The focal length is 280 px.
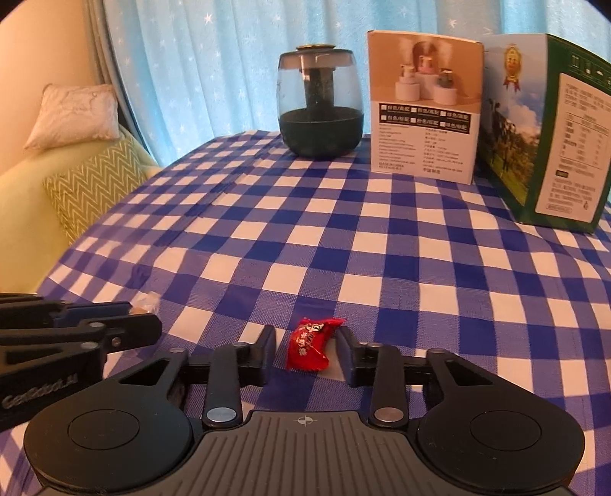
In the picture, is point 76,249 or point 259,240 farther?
point 76,249

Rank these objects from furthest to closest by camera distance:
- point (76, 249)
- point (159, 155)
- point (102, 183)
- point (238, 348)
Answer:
1. point (159, 155)
2. point (102, 183)
3. point (76, 249)
4. point (238, 348)

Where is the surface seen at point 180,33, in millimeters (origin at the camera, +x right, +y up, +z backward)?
(-412, 767, -647)

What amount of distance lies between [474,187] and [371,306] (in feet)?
0.75

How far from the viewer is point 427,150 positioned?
0.974 ft

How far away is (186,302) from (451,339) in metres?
0.19

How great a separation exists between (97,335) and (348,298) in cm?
15.2

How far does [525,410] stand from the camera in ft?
0.15

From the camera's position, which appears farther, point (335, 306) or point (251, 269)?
point (251, 269)

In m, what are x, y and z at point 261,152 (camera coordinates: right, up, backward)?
(-0.069, 0.179, -0.430)

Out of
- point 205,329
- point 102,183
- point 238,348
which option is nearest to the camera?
point 238,348

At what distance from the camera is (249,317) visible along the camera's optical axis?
7.46 inches

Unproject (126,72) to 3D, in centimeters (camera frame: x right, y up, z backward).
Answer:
(-73.9, 79.8, -81.1)

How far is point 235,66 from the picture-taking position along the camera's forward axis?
65.4cm

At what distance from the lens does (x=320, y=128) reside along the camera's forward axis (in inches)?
13.63

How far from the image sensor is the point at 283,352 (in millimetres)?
167

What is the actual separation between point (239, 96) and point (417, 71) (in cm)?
64.1

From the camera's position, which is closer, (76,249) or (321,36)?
(76,249)

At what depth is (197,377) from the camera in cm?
8.2

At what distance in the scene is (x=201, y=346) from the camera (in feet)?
0.58

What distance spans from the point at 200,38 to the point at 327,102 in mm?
609

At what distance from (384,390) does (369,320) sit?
0.371ft

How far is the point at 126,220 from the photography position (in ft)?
1.03
